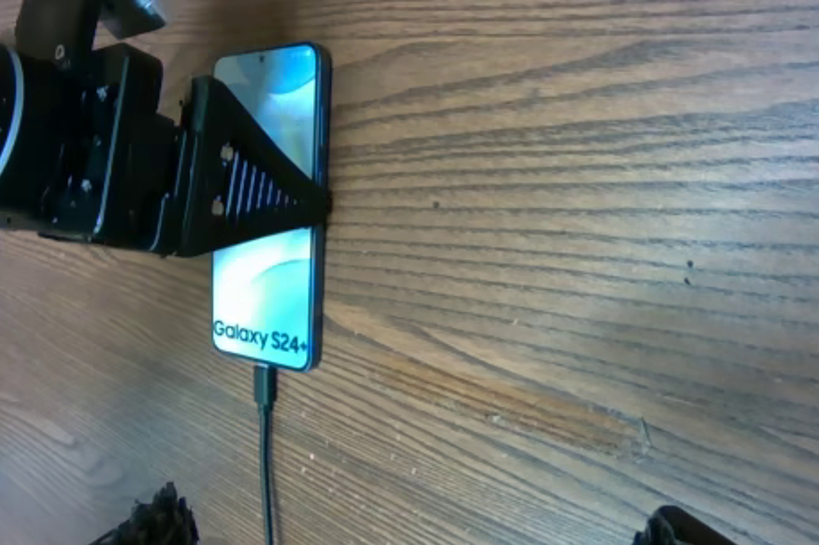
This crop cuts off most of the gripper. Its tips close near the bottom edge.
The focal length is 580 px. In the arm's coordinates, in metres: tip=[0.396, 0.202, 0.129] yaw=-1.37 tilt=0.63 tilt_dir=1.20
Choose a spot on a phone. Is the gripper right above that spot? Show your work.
Phone: at (267, 269)
Spot straight below the gripper: (631, 382)
Gap right in the picture ≈ -0.181 m
Gap up in the picture ≈ 0.039 m
Picture right, in the arm's axes = (cos(yaw), sin(yaw)) = (cos(-1.37), sin(-1.37)) = (0.199, -0.980)
Picture up, in the arm's axes = (-sin(yaw), cos(yaw)) = (0.980, 0.199)
Move = gap right · picture right + gap up · picture up = -0.181 · (0.199, -0.980) + 0.039 · (0.980, 0.199) = (0.002, 0.185) m
Target = tip + move = (0.396, 0.202) + (0.002, 0.185) = (0.398, 0.387) m
Distance to move = √(0.002² + 0.185²) = 0.185 m
Lined up (within 0.02 m)? 0.185 ≥ 0.02, so no
